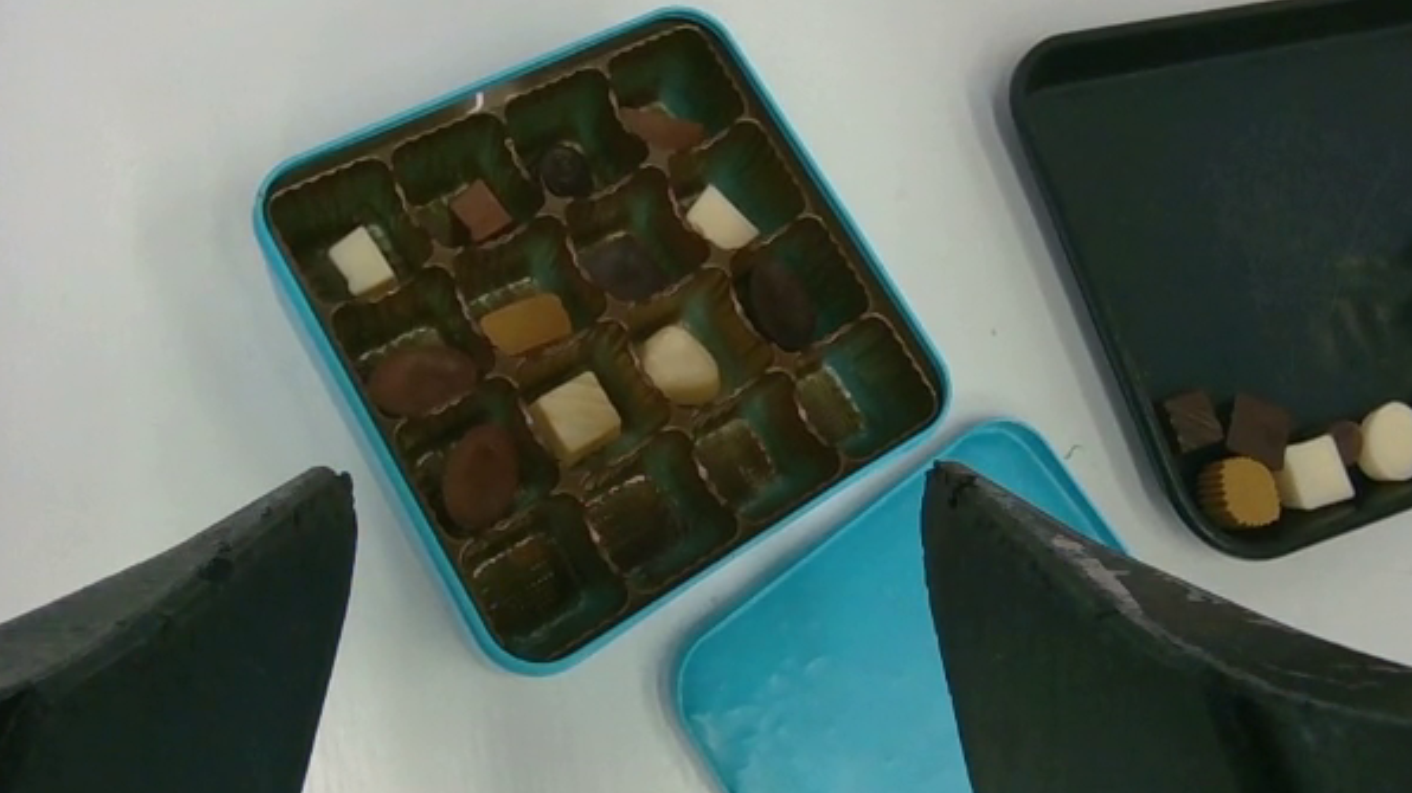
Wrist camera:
Operator: Suppose the black tray at <1256, 138> gets bumped leftward in the photo. Does that move it toward the centre?
Robot: Yes
Operator: Of right or left, which half of the picture lacks the black tray at <1256, 138>?
Robot: Left
